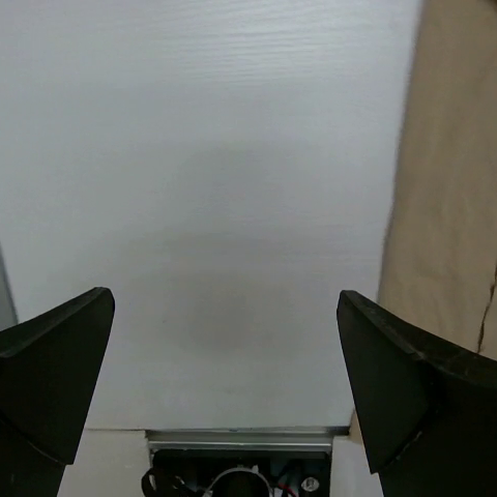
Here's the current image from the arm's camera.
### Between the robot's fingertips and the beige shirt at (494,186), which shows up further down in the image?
the robot's fingertips

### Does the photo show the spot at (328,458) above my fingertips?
no

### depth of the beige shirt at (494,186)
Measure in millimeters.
346 mm

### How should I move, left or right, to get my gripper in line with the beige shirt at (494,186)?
right

